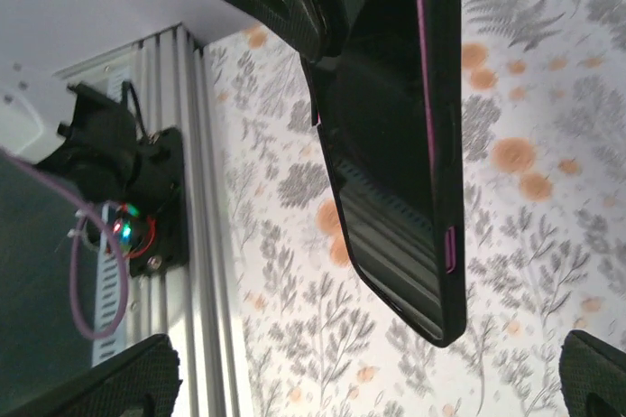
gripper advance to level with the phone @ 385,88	4 centimetres
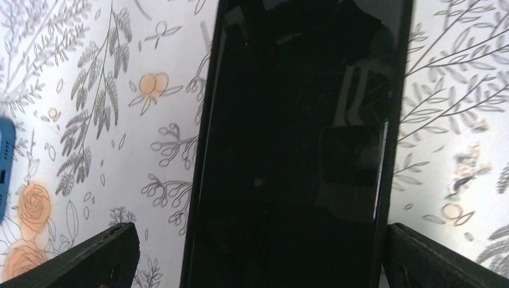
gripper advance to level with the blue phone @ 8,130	7 centimetres
